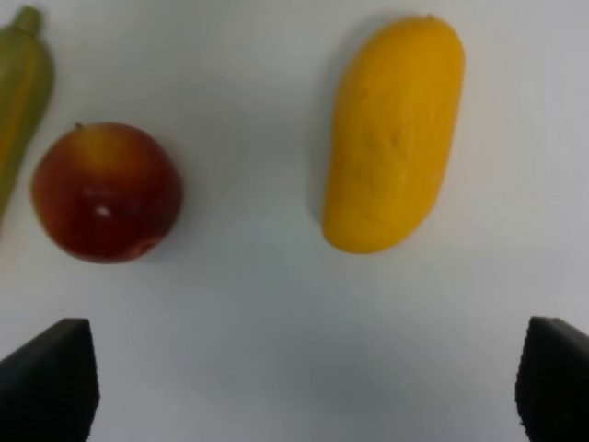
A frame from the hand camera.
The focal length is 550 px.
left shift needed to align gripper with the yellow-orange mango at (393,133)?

no

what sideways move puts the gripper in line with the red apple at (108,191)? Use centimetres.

9.2 left

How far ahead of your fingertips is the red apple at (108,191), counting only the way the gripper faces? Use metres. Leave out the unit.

0.152

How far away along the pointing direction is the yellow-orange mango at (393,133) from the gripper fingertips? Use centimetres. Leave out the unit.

15.3

